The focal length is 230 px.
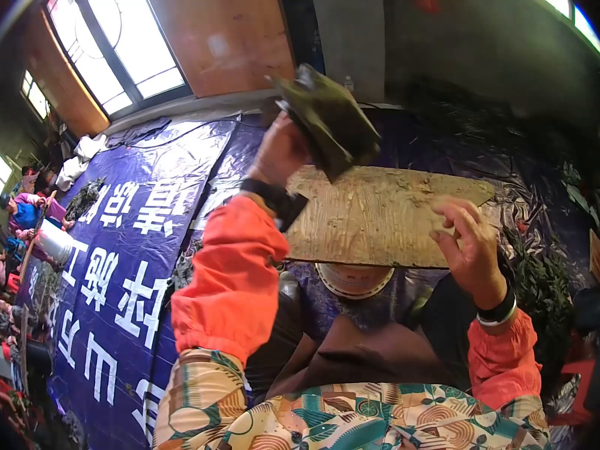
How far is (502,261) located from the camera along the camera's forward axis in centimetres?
23.8

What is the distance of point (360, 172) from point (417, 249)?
0.271 meters

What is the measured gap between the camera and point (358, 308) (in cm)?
81.6

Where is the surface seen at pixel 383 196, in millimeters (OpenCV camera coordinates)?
(221, -77, 584)

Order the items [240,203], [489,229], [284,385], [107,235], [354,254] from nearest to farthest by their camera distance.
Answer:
[489,229]
[240,203]
[284,385]
[354,254]
[107,235]

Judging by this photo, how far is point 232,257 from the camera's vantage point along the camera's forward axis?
0.890ft

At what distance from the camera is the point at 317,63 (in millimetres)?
1332

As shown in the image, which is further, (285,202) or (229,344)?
(285,202)

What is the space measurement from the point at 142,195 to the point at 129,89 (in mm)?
1617

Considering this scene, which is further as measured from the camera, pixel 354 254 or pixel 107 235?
pixel 107 235

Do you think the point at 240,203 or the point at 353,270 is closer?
the point at 240,203

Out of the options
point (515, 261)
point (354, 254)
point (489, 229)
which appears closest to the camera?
point (489, 229)

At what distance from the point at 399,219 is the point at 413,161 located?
752 mm

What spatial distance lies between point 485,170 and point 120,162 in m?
3.057

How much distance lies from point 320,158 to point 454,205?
19.5 cm

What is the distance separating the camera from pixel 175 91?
178.1 cm

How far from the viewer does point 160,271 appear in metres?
1.040

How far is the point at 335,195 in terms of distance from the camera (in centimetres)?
60.8

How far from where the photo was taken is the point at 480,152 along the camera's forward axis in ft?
3.522

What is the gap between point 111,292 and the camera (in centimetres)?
102.0

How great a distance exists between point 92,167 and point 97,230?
131.6 cm

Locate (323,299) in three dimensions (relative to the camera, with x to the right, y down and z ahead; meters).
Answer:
(0.089, 0.285, 0.848)

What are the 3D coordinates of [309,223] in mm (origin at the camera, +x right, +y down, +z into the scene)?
(23, -3, 575)
